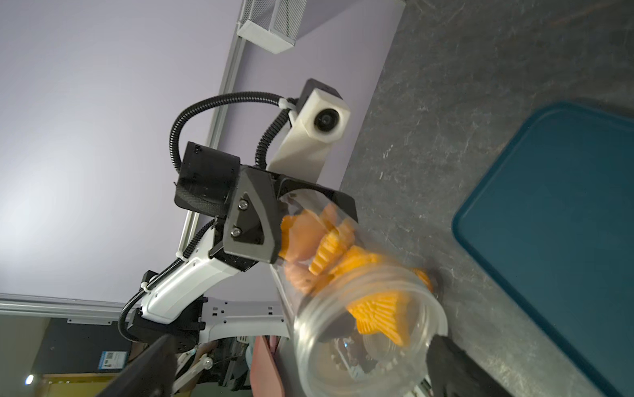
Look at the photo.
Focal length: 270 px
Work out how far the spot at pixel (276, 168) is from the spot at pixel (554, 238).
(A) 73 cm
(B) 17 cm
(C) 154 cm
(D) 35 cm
D
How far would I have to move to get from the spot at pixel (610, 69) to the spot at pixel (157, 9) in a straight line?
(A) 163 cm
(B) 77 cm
B
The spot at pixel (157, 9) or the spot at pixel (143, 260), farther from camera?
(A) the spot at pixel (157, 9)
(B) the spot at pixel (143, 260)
B
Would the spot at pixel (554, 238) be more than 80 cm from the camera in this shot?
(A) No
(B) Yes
A
